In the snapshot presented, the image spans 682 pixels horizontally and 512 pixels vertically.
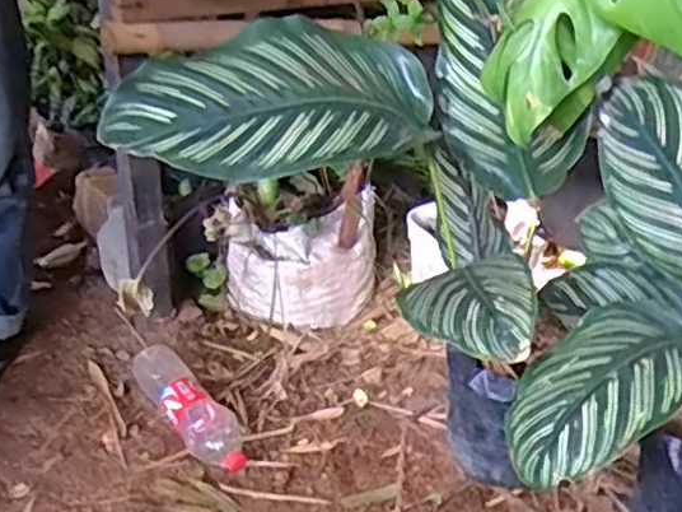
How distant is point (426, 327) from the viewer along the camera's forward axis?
2.133 ft

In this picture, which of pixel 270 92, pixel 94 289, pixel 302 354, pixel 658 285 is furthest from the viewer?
pixel 94 289

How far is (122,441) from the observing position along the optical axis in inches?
50.64

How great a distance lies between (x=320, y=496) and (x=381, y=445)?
0.153 meters

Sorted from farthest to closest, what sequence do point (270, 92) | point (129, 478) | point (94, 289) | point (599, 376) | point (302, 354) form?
point (94, 289) → point (302, 354) → point (129, 478) → point (270, 92) → point (599, 376)

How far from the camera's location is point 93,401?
1380mm

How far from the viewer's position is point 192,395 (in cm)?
129.9

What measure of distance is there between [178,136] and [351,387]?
2.934 ft

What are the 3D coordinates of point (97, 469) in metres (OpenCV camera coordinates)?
(-0.400, 0.350, 1.230)

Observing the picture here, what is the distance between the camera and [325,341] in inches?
61.47

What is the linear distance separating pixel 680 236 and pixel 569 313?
0.118 m

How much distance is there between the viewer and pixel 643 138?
2.089 feet

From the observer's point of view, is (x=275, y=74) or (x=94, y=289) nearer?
(x=275, y=74)

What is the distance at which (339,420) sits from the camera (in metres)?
1.352

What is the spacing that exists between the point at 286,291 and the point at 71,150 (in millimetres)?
1040

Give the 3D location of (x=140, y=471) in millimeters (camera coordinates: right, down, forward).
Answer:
(-330, 356, 1235)

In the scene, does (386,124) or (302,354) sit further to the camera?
(302,354)

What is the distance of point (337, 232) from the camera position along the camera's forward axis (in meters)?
1.559

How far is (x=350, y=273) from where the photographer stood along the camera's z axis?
1577 mm

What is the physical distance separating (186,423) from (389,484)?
0.358m

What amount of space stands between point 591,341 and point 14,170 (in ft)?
3.052

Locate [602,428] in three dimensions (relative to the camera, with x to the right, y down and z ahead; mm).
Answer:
(193, 127, 549)

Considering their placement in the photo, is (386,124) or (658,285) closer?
(386,124)
